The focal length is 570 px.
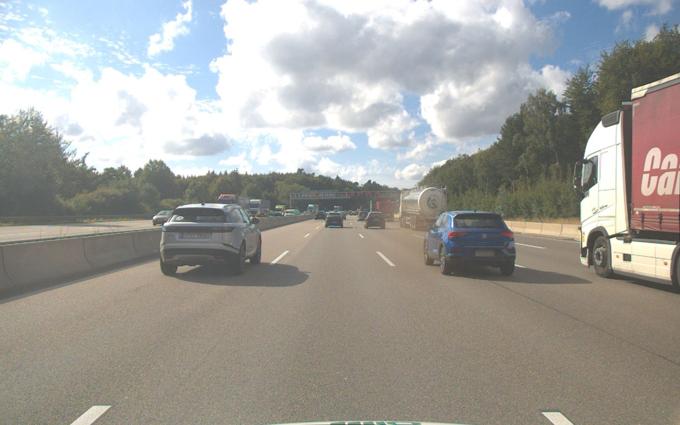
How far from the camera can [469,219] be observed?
12646 mm

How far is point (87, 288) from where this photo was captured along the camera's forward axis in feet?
37.0

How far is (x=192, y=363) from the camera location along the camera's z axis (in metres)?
5.71

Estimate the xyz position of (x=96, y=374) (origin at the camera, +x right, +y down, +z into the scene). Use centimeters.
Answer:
(-234, 148, 537)

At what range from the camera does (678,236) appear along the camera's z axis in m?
12.1

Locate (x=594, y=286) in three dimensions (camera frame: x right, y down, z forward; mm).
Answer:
(5238, 1556, 12039)

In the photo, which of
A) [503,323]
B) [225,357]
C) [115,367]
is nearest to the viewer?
[115,367]

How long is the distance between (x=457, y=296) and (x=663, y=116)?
5498 mm

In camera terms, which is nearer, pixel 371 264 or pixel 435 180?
pixel 371 264

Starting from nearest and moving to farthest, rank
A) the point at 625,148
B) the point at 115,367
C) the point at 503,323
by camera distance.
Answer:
the point at 115,367 < the point at 503,323 < the point at 625,148

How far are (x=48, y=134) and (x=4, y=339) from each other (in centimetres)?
6274

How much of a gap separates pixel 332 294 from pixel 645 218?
690 centimetres

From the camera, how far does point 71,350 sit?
6273mm

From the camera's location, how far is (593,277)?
13677 millimetres

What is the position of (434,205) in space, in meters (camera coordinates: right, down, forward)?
(7.05, -0.25, 45.58)

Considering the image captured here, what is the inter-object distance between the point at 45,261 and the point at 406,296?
305 inches

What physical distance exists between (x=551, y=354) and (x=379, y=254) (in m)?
14.4

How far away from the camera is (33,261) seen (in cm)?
1175

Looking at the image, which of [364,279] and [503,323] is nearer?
[503,323]

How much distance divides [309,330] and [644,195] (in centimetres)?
854

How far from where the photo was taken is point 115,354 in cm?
603

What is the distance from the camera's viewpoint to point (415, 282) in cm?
1250

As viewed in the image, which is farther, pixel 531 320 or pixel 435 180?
pixel 435 180
